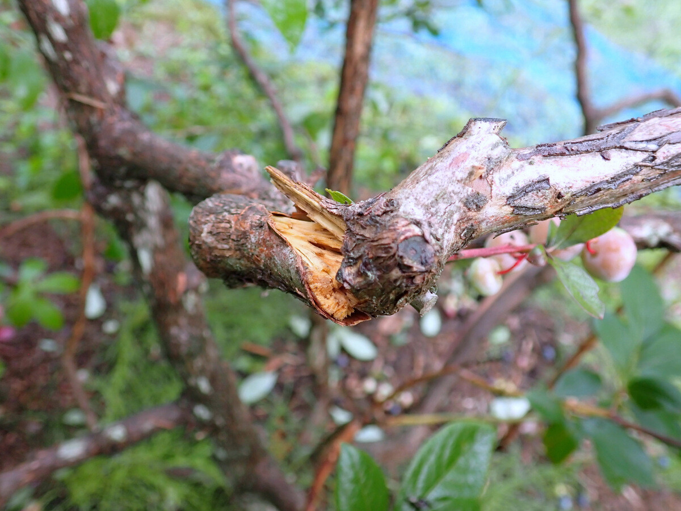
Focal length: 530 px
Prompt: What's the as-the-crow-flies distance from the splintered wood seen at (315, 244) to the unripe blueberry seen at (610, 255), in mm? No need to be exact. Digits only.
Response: 72

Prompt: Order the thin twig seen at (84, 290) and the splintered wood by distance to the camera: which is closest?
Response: splintered wood

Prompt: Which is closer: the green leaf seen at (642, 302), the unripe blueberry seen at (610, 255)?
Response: unripe blueberry

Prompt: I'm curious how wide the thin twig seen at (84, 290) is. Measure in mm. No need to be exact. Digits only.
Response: 4

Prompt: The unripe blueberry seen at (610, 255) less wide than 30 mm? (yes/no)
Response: Yes

